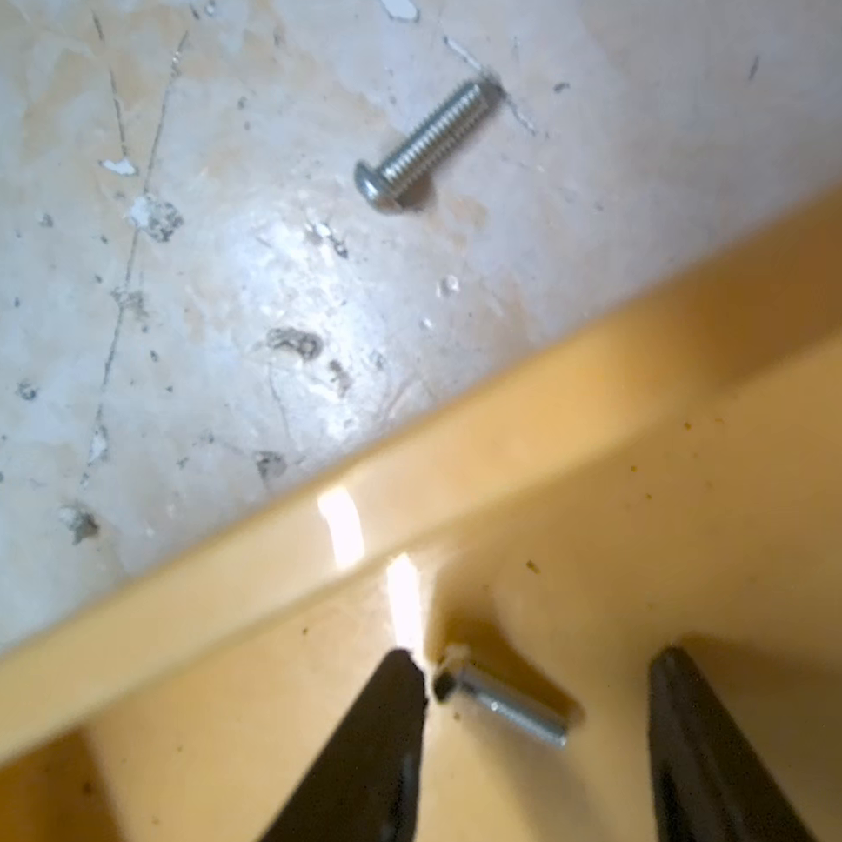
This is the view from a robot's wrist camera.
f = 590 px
**Question:** What lateral correction lines the TCP up with the tiny silvery metal screw at pixel <431, 141>?
**Answer:** 1.6 cm left

**Question:** vertical gripper-frame offset to the tiny silvery metal screw at pixel <431, 141>?
**Answer:** 7.5 cm up

